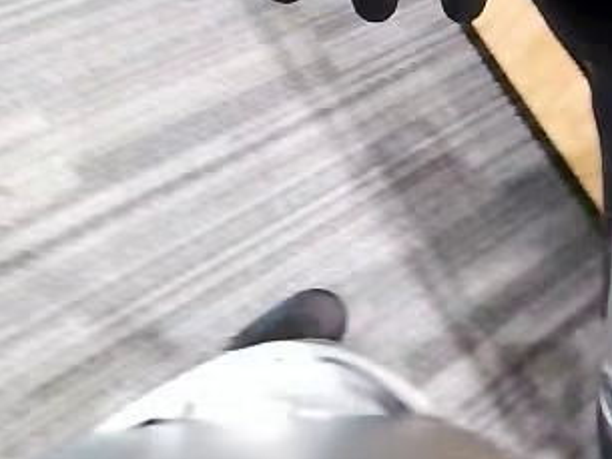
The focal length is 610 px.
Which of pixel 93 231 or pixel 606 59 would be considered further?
pixel 93 231

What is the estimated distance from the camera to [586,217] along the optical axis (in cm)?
64.4

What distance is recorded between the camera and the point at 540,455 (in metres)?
0.584

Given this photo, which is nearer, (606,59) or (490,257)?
(606,59)

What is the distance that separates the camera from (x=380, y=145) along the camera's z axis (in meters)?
0.642

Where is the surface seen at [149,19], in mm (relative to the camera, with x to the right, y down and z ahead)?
(-157, -217, 647)

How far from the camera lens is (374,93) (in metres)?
0.652

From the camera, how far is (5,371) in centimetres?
58.0

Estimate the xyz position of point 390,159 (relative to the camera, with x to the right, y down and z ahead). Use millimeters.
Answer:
(89, -75, 640)

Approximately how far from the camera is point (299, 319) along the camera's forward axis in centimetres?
57.5

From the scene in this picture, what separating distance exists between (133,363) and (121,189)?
157mm

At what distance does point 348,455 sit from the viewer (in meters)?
0.234

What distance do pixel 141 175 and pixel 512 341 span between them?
0.397 meters

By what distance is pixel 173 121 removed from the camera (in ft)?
2.061

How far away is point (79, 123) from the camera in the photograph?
62.1cm

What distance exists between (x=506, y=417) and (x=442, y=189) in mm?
237

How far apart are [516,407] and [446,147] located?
277 millimetres

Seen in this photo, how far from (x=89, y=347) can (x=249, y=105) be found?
10.32 inches

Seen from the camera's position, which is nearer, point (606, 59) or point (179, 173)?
point (606, 59)

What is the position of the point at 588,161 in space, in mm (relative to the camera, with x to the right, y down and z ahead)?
(301, -71, 605)

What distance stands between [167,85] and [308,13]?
16.8cm
